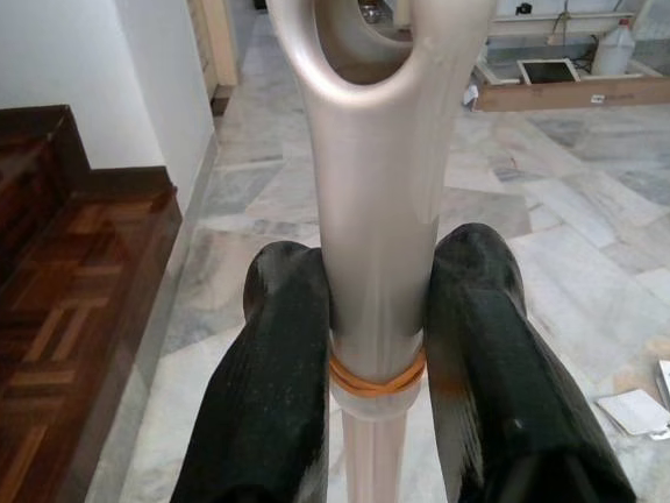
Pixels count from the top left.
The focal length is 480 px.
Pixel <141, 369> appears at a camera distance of ninety-seven centimetres.
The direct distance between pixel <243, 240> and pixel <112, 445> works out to sixty-five centimetres.
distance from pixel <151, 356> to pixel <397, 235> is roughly one hundred five centimetres
